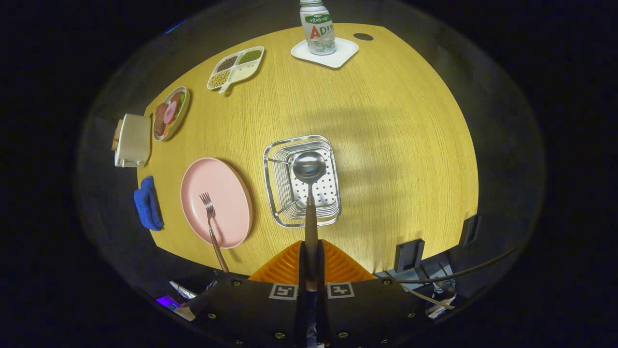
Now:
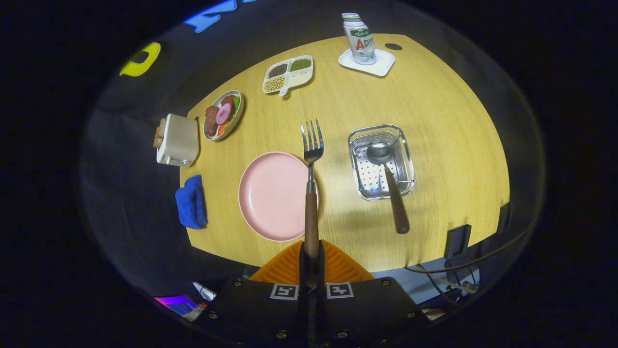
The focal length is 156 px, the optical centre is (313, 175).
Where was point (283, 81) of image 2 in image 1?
[227, 76]
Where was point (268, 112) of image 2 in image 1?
[209, 110]
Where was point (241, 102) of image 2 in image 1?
[186, 100]
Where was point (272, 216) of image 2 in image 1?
[213, 222]
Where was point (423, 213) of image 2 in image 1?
[367, 227]
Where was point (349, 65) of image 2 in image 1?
[302, 56]
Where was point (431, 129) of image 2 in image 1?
[386, 133]
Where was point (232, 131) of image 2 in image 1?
[176, 131]
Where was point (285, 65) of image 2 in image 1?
[235, 58]
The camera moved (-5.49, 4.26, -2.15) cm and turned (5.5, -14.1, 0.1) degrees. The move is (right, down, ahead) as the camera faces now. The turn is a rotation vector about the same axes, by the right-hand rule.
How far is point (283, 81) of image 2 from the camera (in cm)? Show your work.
Match in image 1: (227, 76)
Lens distortion: too large to triangulate
Estimated depth ≈ 34.6 cm
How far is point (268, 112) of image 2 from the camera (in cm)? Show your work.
Match in image 1: (209, 110)
Lens distortion: too large to triangulate
Estimated depth ≈ 36.6 cm
